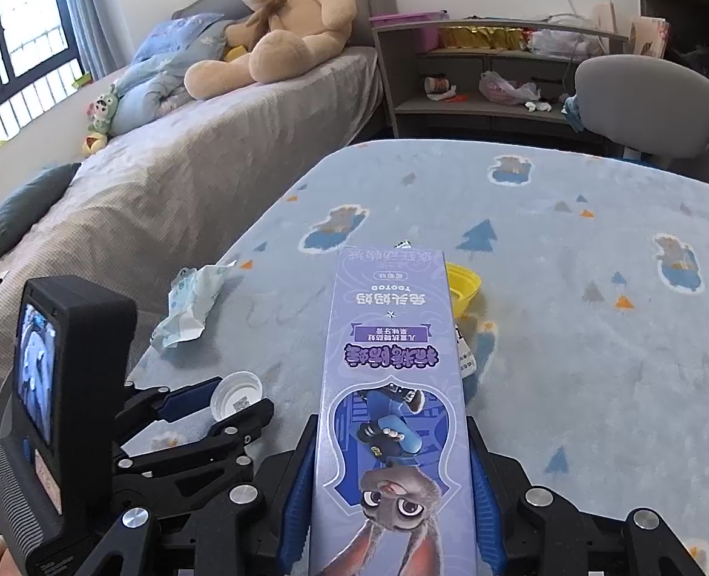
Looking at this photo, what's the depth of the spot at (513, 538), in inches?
I'd say 2.3 in.

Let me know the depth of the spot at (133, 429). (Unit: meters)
0.181 m or so.

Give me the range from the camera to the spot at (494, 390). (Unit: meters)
I'd say 0.210 m.

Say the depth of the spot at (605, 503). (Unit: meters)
Maybe 0.139 m.

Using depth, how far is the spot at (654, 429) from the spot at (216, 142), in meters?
I get 0.944 m.

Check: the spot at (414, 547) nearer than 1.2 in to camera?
nope

